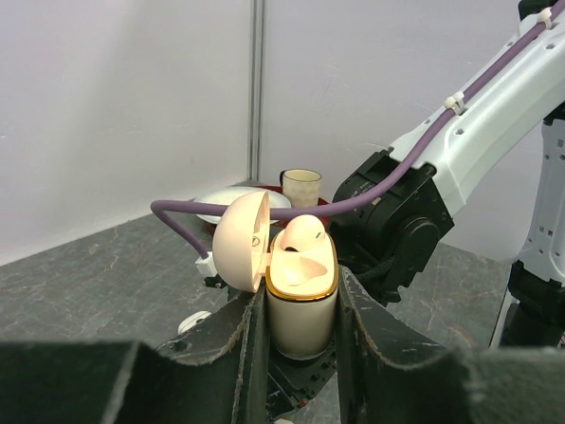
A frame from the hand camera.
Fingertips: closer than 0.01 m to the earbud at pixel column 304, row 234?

no

